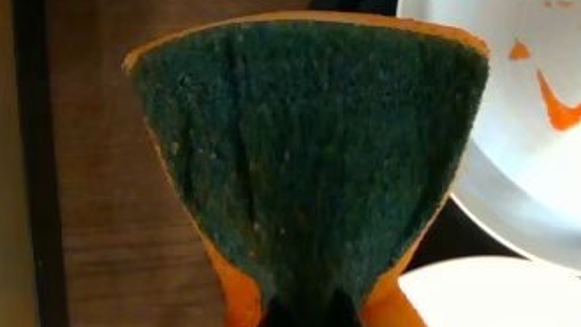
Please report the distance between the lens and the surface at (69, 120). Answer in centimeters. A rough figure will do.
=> 24 centimeters.
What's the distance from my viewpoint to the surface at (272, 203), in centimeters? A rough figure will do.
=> 9 centimeters.
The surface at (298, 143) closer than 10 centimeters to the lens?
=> Yes.
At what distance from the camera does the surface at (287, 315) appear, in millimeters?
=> 86 millimeters.
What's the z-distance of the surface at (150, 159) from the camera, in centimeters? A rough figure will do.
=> 24 centimeters.
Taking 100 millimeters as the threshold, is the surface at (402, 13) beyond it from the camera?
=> Yes.
